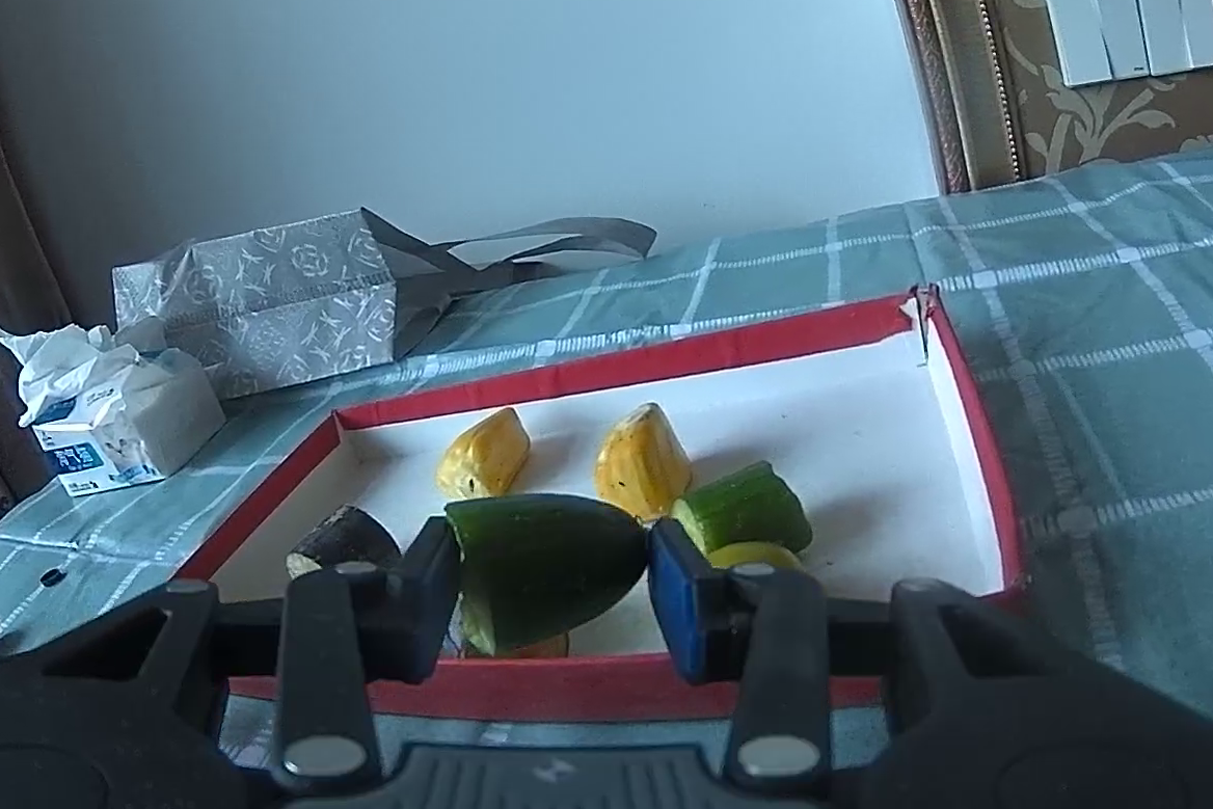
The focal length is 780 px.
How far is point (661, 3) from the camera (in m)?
0.664
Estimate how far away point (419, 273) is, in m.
0.586
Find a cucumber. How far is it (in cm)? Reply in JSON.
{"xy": [547, 559], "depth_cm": 12.9}
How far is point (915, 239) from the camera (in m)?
0.464
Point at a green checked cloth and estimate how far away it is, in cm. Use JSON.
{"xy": [1193, 385], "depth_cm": 22.5}
